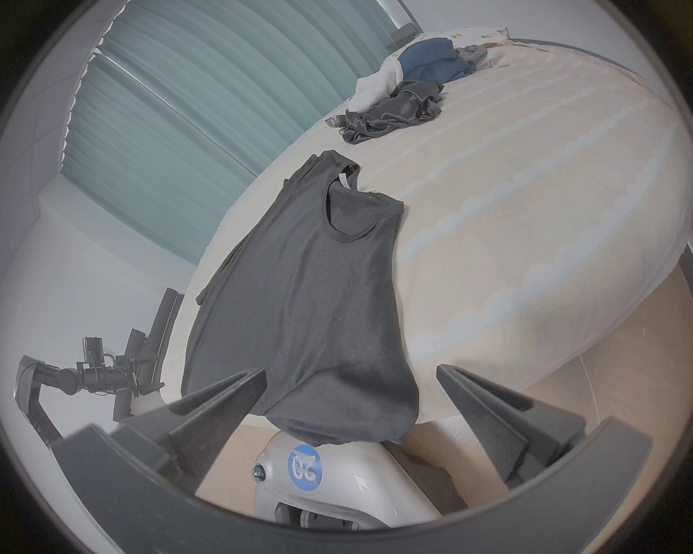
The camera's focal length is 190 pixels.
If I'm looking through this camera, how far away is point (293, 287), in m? 0.233 m
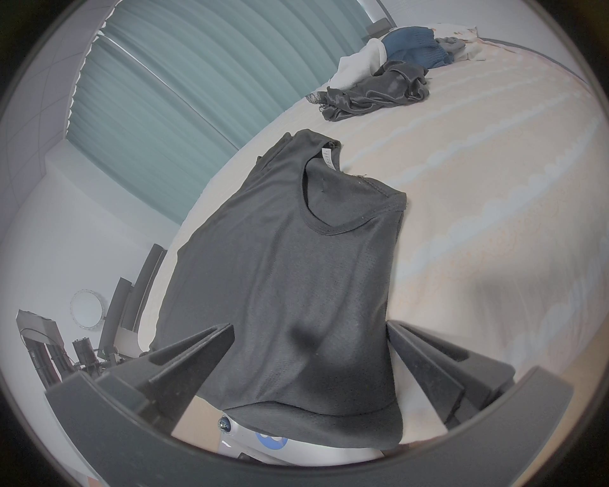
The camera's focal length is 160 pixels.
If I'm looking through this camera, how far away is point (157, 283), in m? 0.650 m
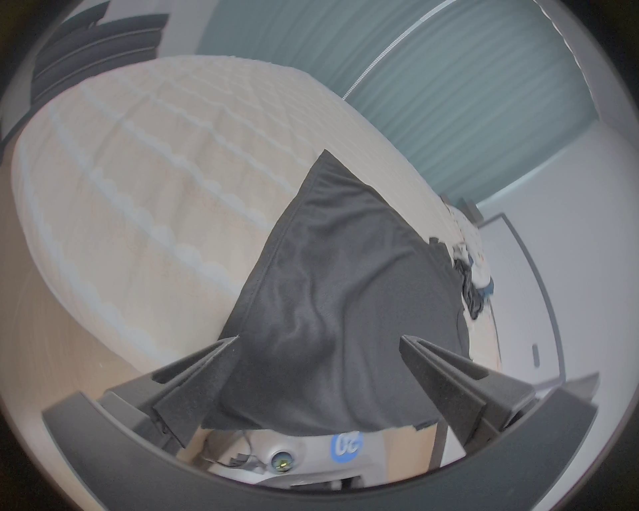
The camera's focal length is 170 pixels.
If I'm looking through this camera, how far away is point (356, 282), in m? 0.220 m
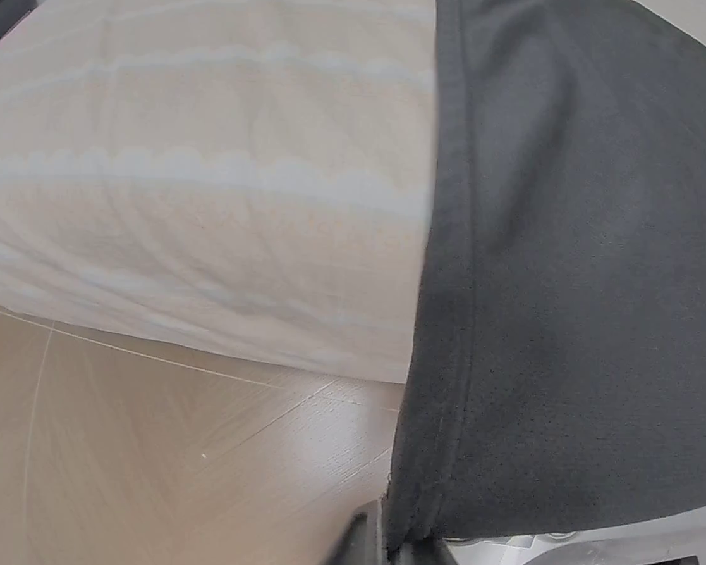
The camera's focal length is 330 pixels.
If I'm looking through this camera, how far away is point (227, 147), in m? 0.144 m
